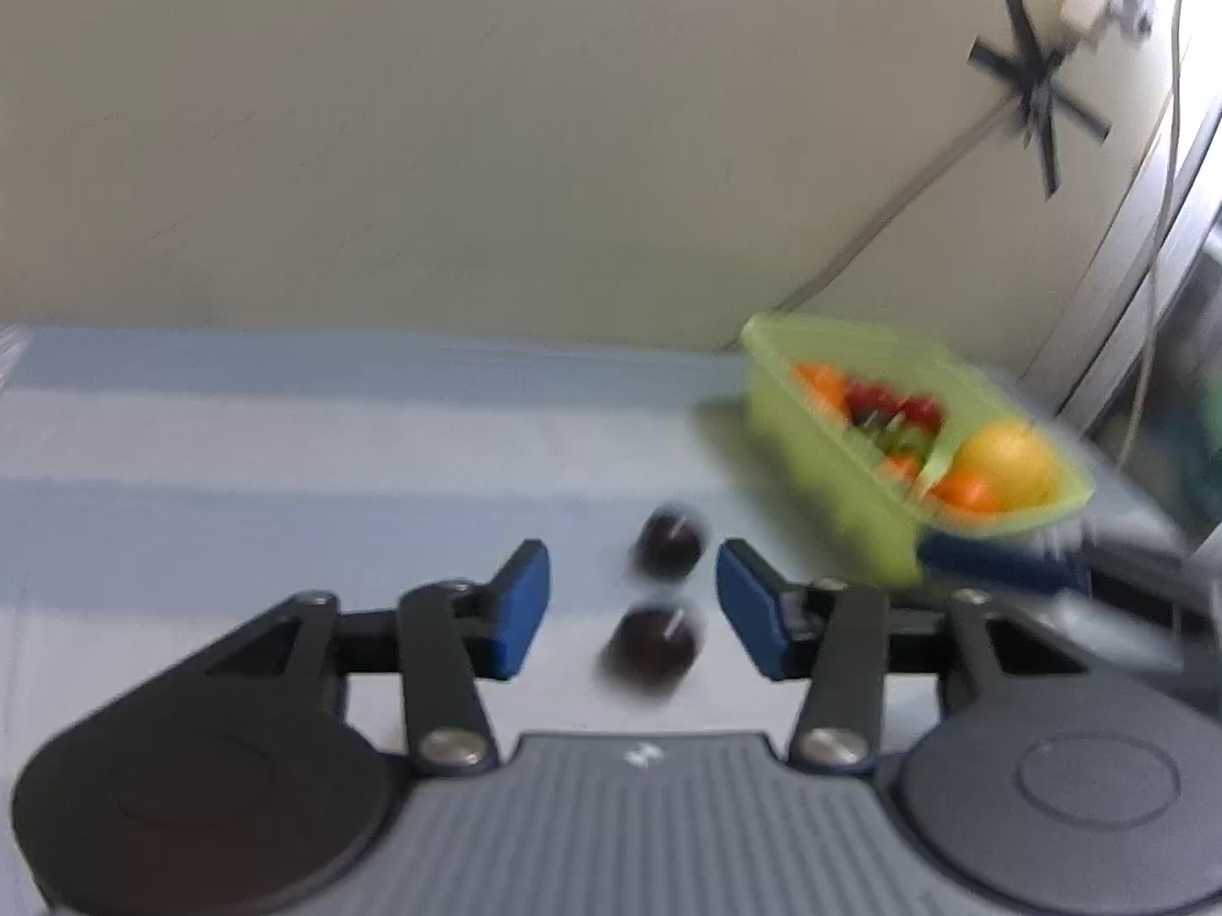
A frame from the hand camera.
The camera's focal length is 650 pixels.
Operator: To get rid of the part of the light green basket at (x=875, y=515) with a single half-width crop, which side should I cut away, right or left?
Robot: right
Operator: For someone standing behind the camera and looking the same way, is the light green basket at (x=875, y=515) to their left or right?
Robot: right
